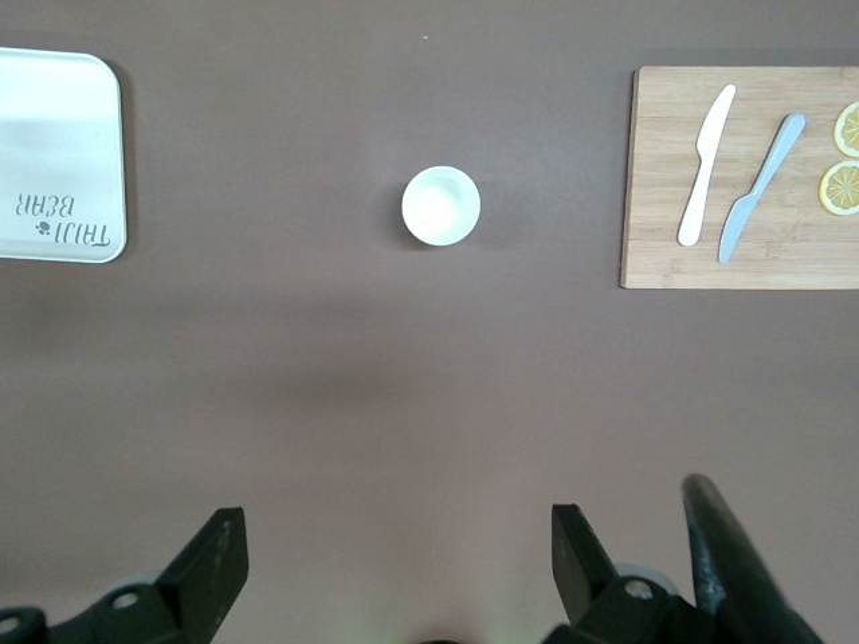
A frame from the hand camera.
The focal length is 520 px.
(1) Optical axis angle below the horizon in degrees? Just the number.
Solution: 80
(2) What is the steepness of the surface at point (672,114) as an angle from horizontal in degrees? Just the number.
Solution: 0
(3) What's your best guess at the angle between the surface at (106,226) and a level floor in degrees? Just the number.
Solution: 2
